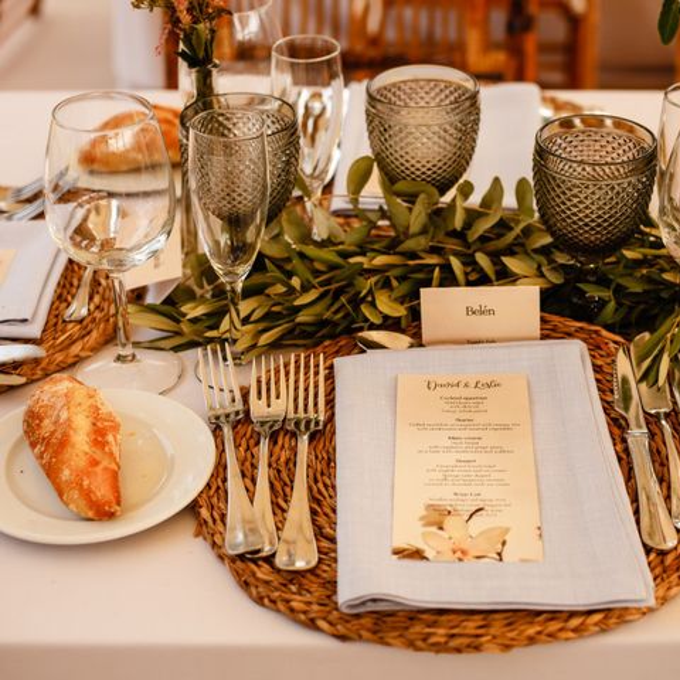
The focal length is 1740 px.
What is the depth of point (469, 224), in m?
1.495
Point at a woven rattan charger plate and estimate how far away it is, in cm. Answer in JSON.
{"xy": [434, 625], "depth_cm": 113.2}
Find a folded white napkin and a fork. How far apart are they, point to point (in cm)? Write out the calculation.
Folded white napkin: at (561, 476), depth ≈ 124.7 cm
Fork: at (299, 499), depth ≈ 121.9 cm
Difference in the image plane ≈ 18.6 cm
Depth difference = 124.7 − 121.9 = 2.8 cm
Distance = √(difference in the image plane² + depth difference²) = √(18.6² + 2.8²) = 18.8 cm
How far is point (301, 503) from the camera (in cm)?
121.7
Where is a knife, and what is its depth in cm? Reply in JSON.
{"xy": [642, 459], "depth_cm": 125.8}
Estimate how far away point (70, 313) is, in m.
1.450
